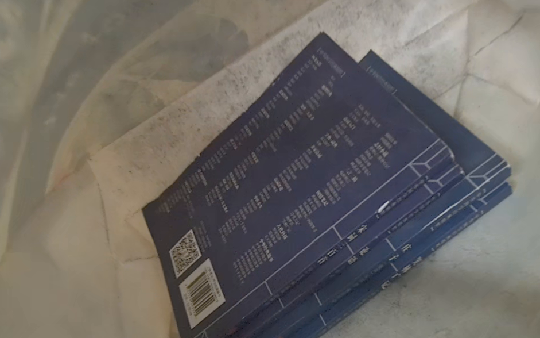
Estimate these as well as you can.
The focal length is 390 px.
Pixel (238, 188) is how far from the camera in meters?
Answer: 0.253 metres
Is pixel (228, 303) out past 0.4 metres from the camera?
Answer: nope
How far would I have to move to get from pixel (238, 188) to pixel (535, 143) in a straight line in meters?
Answer: 0.170 metres
Please identify which of pixel (451, 308) and pixel (268, 148) is nearest the camera.
Answer: pixel (451, 308)
Say the depth of pixel (509, 59). Use meters.
Answer: 0.239 metres
